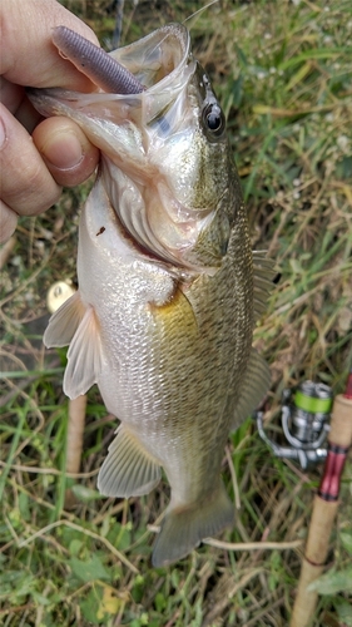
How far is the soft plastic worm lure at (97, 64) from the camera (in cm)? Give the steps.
Edge pixels: (55, 27), (137, 94)
Real span ≈ 3.3 cm
Span in pixels = √((137 − 55)² + (94 − 27)²) = 106 px
Focal length ≈ 510 px
Distance = focal length × real span ÷ span in pixels = 510 × 3.3 ÷ 106 = 15.9 cm
